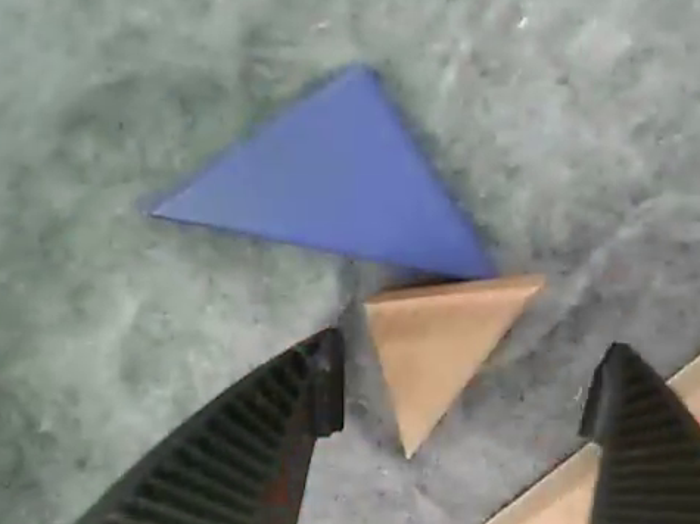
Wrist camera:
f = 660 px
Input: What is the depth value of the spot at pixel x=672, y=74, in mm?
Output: 117 millimetres
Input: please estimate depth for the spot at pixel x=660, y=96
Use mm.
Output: 118 millimetres
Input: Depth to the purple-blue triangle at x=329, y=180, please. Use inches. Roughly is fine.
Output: 5 inches
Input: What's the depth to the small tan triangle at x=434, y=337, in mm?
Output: 124 millimetres
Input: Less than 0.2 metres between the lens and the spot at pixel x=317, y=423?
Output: yes
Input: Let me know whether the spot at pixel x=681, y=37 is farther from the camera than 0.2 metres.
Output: no
